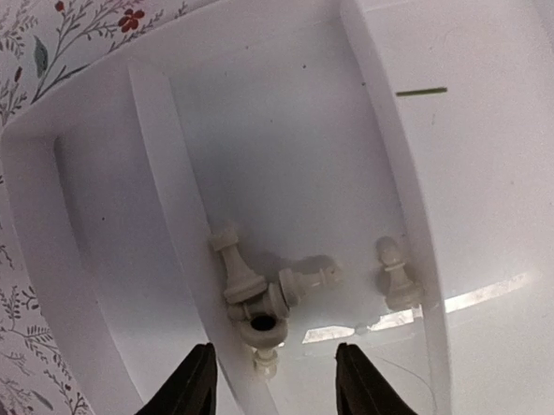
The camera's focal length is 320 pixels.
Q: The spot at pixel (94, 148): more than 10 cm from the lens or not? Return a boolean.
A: True
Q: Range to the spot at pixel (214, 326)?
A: 4.5 in.
